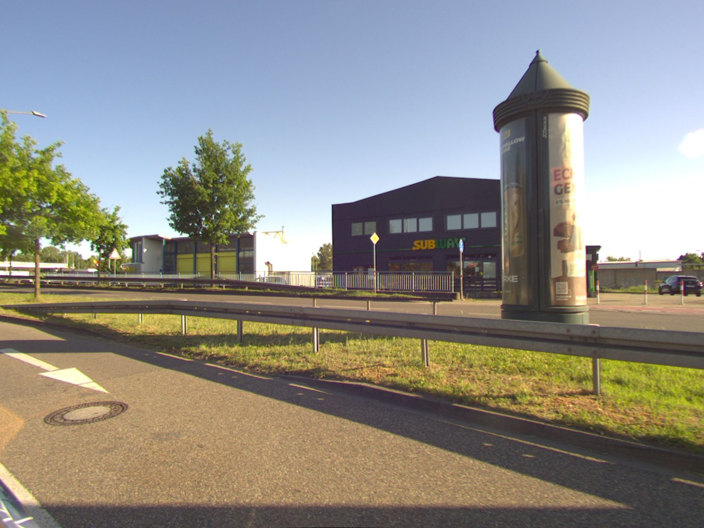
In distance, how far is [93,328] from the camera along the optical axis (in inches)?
405

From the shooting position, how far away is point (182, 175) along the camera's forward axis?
26.4 metres

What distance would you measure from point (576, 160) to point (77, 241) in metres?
19.2

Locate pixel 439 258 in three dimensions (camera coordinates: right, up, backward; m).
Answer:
(6.29, 0.36, -31.90)

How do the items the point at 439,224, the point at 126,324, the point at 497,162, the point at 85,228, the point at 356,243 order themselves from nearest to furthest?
the point at 497,162, the point at 126,324, the point at 85,228, the point at 439,224, the point at 356,243

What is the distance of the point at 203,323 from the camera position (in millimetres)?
11594

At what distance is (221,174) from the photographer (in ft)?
89.3

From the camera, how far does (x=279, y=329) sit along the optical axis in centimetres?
979

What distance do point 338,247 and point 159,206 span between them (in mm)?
14064

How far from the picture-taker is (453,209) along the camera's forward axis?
31547 mm

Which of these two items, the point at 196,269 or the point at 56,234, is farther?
the point at 196,269

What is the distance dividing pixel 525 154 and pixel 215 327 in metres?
7.66

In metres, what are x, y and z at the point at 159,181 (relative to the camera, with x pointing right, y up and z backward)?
(-12.04, 5.06, -27.11)

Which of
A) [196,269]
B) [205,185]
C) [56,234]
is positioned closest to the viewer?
[56,234]

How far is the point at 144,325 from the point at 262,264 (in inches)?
1394

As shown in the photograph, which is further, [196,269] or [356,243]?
[196,269]

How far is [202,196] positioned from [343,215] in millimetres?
12381

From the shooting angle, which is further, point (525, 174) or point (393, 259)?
point (393, 259)

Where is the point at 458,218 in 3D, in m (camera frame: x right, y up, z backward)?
(7.60, 3.19, -31.54)

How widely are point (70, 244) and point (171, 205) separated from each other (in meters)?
8.25

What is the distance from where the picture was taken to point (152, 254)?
50.3m

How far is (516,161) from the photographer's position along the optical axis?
8305 mm

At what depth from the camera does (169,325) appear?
11.1m
